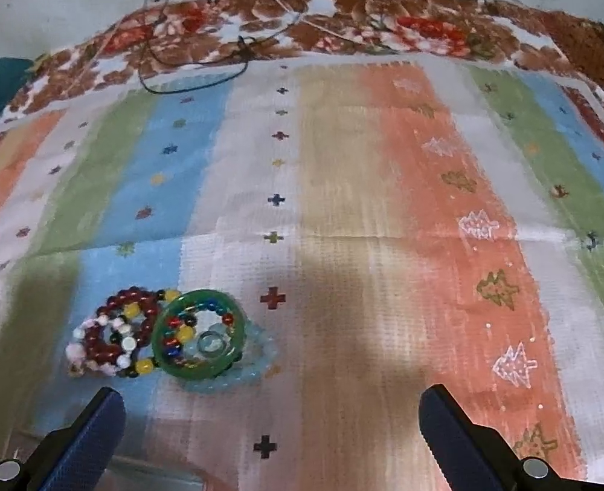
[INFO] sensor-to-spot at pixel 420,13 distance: 25.9in
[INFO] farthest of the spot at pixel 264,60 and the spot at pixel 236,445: The spot at pixel 264,60
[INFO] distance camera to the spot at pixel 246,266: 12.3in
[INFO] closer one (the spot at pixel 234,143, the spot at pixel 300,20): The spot at pixel 234,143
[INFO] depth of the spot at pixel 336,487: 7.7in
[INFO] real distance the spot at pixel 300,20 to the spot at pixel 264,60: 6.4in
